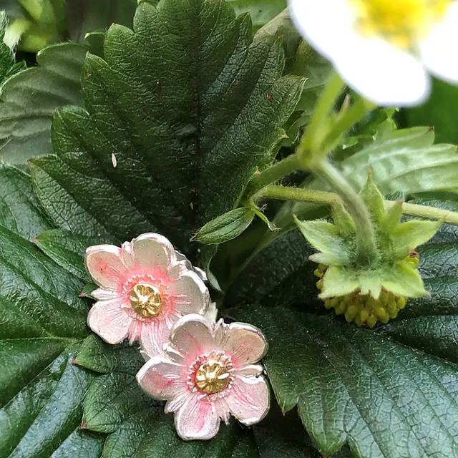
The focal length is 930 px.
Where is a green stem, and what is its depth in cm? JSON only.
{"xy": [352, 209], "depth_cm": 7.9}
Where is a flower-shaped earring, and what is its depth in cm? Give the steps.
Location: (208, 376)
Opposite edges: (147, 391), (264, 354)
Size in pixels = sqrt((264 - 147)^2 + (391 - 354)^2) = 123 px
Actual size ≈ 1.2 cm
Distance = focal length * actual size / size in pixels = 930 * 1.2 / 123 = 9.1 cm
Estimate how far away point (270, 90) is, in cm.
9.3
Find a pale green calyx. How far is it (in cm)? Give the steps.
Location: (383, 262)
Opposite edges: (347, 320), (381, 195)
Size in pixels = sqrt((381 - 347)^2 + (320 - 195)^2) = 130 px
Actual size ≈ 1.1 cm
Distance = focal length * actual size / size in pixels = 930 * 1.1 / 130 = 7.9 cm
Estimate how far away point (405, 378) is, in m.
0.091
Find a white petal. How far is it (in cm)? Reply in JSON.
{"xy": [382, 71], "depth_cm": 6.7}
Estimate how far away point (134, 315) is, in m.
0.093
